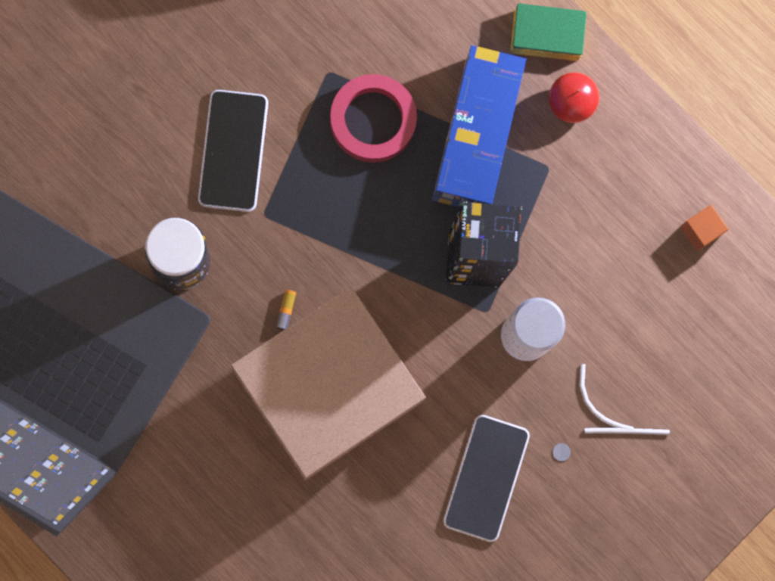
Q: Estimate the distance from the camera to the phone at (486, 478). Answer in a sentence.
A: The phone at (486, 478) lies at roughly 2.29 meters from the camera.
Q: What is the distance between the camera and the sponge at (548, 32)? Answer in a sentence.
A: The z-distance from the camera to the sponge at (548, 32) is 2.35 meters.
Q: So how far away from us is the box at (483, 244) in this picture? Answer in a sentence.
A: In this image, the depth of the box at (483, 244) is roughly 2.14 meters.
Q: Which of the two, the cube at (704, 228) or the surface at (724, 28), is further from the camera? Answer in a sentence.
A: Of the cube at (704, 228) and the surface at (724, 28), the one with the larger depth is the surface at (724, 28).
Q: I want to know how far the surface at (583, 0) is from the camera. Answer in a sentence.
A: The camera is separated from the surface at (583, 0) by 3.30 meters.
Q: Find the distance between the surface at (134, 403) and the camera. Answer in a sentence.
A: The surface at (134, 403) appears at a camera distance of 2.28 meters.
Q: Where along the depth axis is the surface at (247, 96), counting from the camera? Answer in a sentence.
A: The range from the camera to the surface at (247, 96) is 2.35 meters.
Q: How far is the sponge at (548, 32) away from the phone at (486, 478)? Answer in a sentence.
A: Measured in 3D, the distance from the sponge at (548, 32) to the phone at (486, 478) is 0.58 meters.
